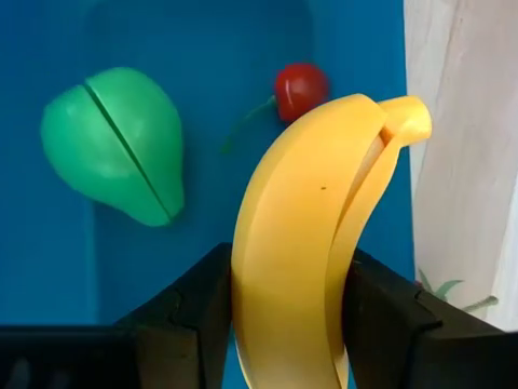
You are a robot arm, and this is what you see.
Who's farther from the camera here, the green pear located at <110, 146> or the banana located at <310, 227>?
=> the green pear
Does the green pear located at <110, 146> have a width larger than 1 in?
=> yep
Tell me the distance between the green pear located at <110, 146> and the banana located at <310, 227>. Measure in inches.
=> 2.8 in
